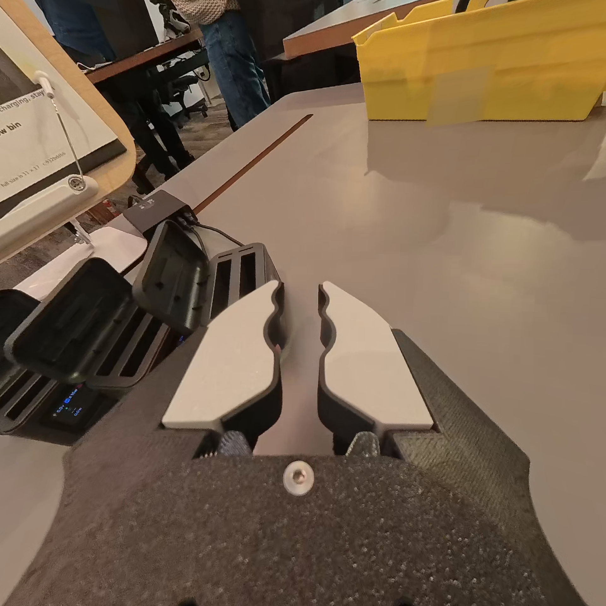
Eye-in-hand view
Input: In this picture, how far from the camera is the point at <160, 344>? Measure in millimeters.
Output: 162
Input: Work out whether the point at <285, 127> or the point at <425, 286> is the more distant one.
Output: point at <285, 127>
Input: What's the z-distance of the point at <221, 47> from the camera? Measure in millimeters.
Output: 1163
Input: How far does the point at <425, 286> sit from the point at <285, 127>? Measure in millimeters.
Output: 473
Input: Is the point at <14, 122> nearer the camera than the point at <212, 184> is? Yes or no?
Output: Yes
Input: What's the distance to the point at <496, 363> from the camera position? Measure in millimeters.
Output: 151
